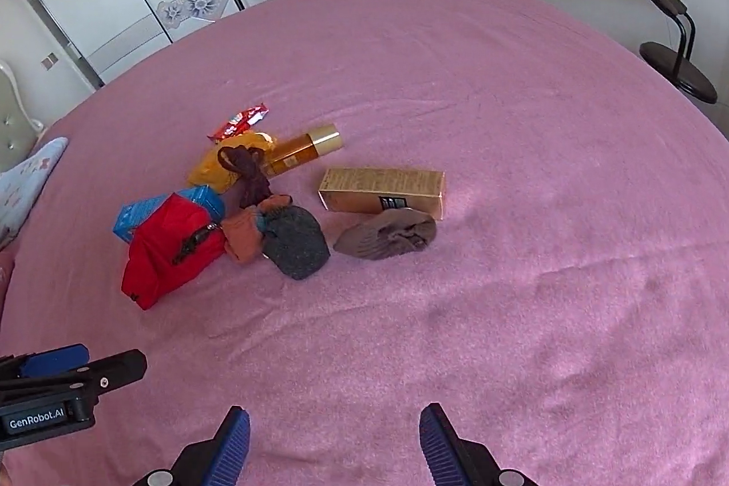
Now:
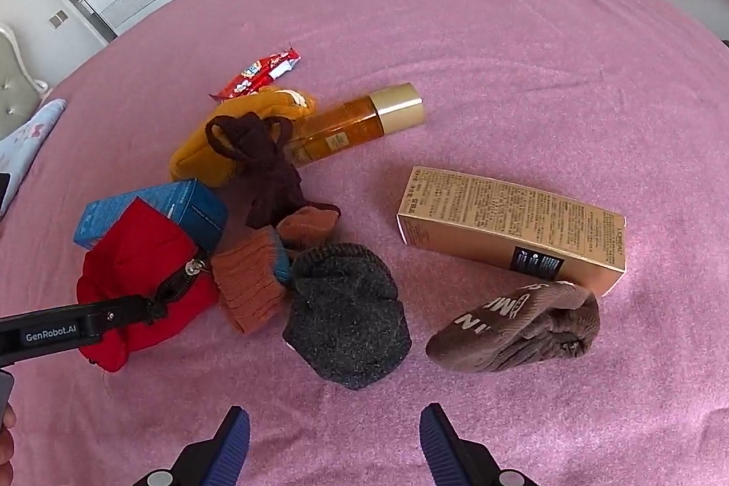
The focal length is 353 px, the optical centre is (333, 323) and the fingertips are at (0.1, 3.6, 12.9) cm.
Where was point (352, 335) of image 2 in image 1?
[296, 247]
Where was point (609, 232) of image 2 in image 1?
[432, 180]
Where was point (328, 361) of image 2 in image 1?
[285, 260]
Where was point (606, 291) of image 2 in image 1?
[444, 216]
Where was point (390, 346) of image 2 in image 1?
[318, 254]
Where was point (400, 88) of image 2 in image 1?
[326, 127]
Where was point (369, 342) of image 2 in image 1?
[306, 251]
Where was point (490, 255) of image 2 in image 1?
[371, 207]
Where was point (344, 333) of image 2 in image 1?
[292, 246]
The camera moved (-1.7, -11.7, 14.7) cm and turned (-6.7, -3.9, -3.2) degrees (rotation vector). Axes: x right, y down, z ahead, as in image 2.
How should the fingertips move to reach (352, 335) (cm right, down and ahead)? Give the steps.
Same point in image 1: (296, 247)
Lens distortion: small
Corrected for the turn = (296, 247) rotated by (6.7, 3.9, 3.2) degrees = (325, 202)
Disparity in y = 202 - 335 = -133 px
Pixels from centre = 202 - 323 = -121 px
Depth = (focal length × move down - pixels from centre × move ahead) / disparity = (353 × (-11.7) - (-121) × 14.7) / (-133) = (-4130.1 - (-1778.7)) / (-133) = -2351.4 / (-133) = 17.7 cm
Right of the camera = (x - centre x) × depth / focal length = (352 - 333) × 17.7 / 353 = 1.0 cm
Down from the camera = (y - centre y) × depth / focal length = (335 - 323) × 17.7 / 353 = 0.6 cm
Offset = (right, down, depth) - fingertips = (1.0, 0.6, 17.7) - (0.1, 3.6, 12.9) = (0.9, -3.0, 4.8) cm
Between the fingers? no
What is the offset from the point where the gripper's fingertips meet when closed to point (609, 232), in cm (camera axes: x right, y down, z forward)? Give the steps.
Same point in image 1: (432, 180)
Lens distortion: too large to triangulate
Depth ≈ 13.1 cm
Right of the camera ≈ 13.7 cm
Down from the camera ≈ -4.5 cm
Offset = (right, down, depth) - fingertips = (13.7, -4.5, 13.1) - (0.1, 3.6, 12.9) = (13.6, -8.1, 0.2) cm
Between the fingers? no
